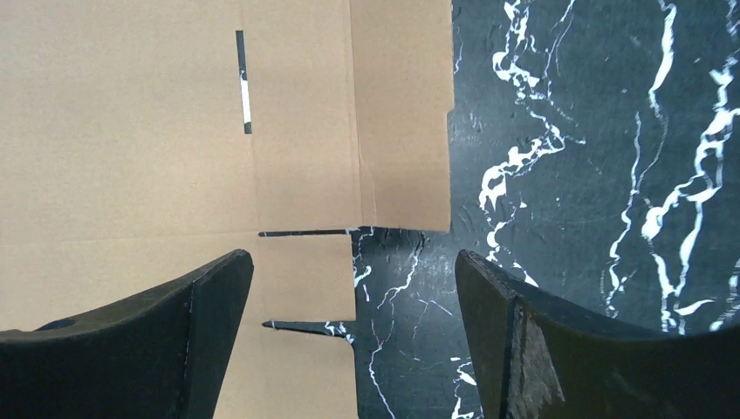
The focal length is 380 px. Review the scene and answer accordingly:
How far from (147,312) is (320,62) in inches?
7.11

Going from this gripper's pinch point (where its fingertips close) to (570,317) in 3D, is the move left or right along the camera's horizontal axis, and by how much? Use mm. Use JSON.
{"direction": "right", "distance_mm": 50}

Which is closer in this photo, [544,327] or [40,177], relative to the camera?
[544,327]

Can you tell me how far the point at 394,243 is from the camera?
0.237 meters

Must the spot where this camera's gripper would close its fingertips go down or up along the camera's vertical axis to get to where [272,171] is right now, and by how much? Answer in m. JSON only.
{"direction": "up", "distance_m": 0.043}

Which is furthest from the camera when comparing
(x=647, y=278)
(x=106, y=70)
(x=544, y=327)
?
(x=647, y=278)

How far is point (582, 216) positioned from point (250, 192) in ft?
0.682

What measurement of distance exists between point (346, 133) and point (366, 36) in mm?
57

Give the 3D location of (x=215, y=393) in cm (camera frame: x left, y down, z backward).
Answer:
(4.8, 5.6, -11.6)

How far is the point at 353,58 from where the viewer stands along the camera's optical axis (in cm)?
22.3

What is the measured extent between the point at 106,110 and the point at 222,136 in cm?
7.0

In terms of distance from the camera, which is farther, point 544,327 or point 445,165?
point 445,165

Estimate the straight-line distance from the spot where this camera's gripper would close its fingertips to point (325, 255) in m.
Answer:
0.090

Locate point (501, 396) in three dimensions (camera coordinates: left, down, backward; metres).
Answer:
(-0.035, 0.049, -0.101)

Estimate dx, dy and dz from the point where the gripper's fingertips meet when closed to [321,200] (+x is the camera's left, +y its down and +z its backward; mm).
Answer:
(22, -26, -84)

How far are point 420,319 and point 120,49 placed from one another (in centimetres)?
24.5

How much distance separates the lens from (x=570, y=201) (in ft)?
0.773

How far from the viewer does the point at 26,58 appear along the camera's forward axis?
0.220 m

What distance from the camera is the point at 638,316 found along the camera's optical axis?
0.246m

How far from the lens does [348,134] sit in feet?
0.749

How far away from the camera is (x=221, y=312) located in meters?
0.119

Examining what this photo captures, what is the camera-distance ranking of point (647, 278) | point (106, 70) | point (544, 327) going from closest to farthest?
point (544, 327)
point (106, 70)
point (647, 278)

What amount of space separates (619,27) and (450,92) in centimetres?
10.7

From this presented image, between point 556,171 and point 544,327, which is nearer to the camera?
point 544,327

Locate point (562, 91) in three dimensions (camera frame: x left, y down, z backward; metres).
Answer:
(-0.116, -0.074, -0.227)

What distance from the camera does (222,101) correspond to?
225mm

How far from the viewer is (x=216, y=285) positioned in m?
0.116
